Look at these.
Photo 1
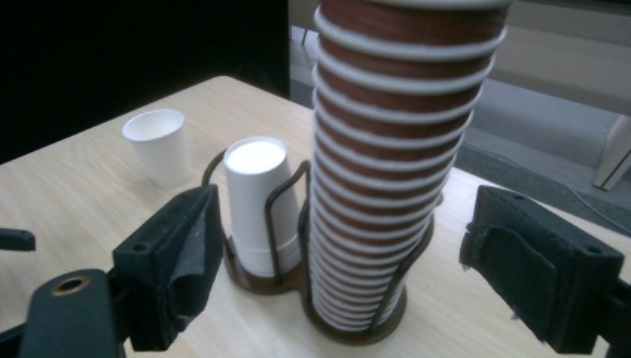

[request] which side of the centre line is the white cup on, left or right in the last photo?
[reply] left
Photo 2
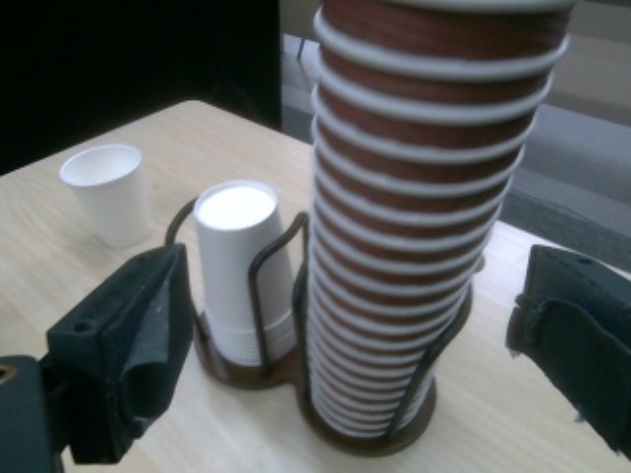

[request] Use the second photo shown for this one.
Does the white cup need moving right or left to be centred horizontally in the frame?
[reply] right
